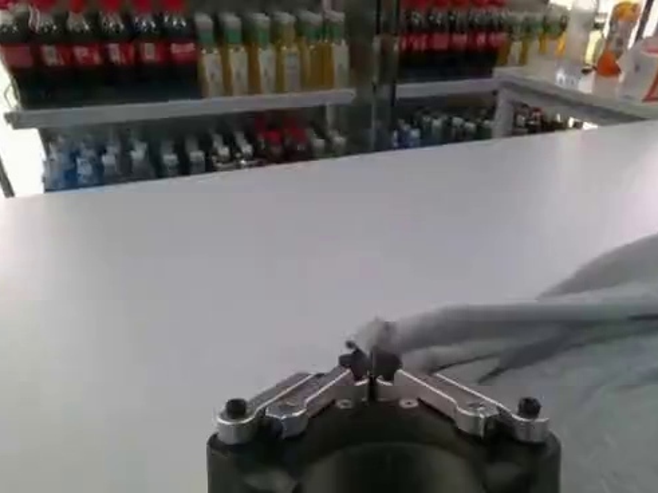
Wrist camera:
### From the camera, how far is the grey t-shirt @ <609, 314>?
Around 27.8 cm

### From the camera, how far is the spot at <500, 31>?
Around 140.0 cm

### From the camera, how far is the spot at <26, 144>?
Around 151.8 cm

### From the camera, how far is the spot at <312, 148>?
Around 134.9 cm

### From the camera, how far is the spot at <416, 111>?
Around 157.5 cm

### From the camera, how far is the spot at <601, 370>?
Around 25.3 cm

